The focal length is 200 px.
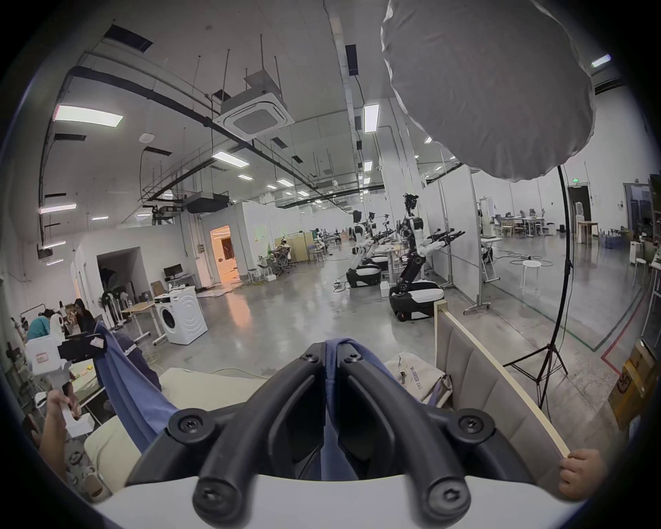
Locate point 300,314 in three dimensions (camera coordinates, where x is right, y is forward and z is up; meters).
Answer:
(-0.511, 3.240, -0.852)

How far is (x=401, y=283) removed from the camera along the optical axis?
7.828 ft

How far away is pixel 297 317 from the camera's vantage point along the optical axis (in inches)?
124.54

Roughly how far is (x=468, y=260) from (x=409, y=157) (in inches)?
166.13

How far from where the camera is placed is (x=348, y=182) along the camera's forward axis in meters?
7.45

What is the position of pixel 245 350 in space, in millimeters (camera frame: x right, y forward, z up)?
(-1108, 2246, -1113)

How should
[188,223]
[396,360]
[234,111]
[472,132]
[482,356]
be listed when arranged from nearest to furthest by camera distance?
[482,356], [472,132], [396,360], [234,111], [188,223]

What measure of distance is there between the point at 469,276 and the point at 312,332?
2.27 meters

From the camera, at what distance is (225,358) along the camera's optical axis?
2079mm

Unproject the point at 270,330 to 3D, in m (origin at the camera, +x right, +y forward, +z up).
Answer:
(-0.912, 2.769, -0.996)

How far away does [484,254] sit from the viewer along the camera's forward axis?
3210 mm

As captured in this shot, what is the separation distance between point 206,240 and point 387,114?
26.853 feet

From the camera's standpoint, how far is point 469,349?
20.02 inches

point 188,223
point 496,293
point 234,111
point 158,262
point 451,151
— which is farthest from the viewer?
point 188,223

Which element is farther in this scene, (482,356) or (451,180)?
(451,180)

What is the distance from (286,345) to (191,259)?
6.69m

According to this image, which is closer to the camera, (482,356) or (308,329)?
(482,356)

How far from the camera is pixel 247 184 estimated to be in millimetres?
7097

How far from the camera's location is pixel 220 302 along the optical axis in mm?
4763

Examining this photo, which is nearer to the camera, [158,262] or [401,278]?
[401,278]

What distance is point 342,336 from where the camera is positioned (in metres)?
2.31

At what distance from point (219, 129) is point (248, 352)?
3.83 m

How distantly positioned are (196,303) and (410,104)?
3688 mm
